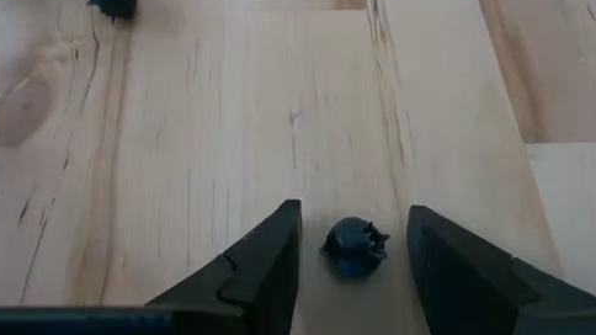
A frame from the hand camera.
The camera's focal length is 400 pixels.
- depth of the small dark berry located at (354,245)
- It's roughly 9.9 cm from the lens.
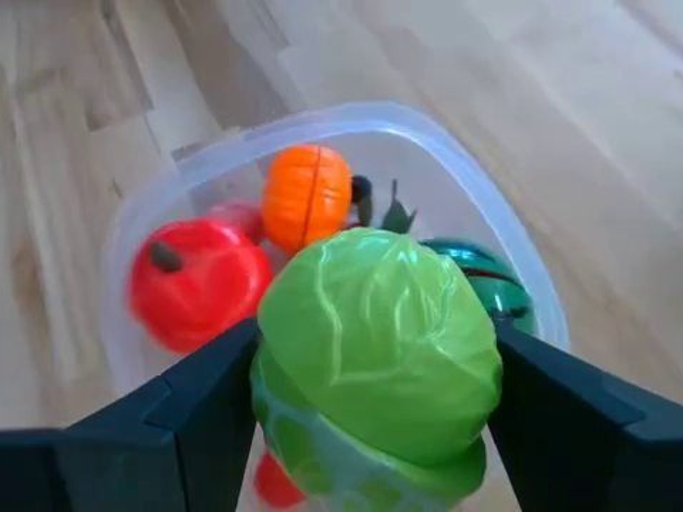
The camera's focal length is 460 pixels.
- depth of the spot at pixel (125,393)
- It's roughly 21.4 cm from the lens.
